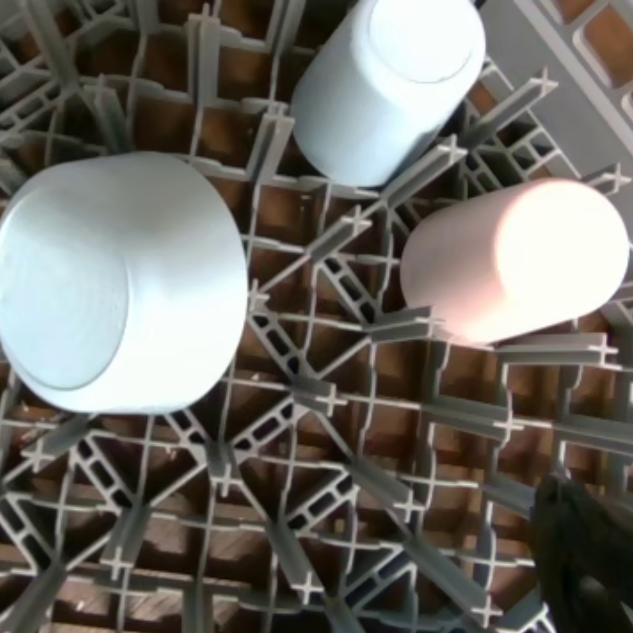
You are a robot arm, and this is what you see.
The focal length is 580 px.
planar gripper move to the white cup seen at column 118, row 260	1.6 inches to the left; 0.2 inches up.
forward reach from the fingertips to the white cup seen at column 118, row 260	4.9 inches.
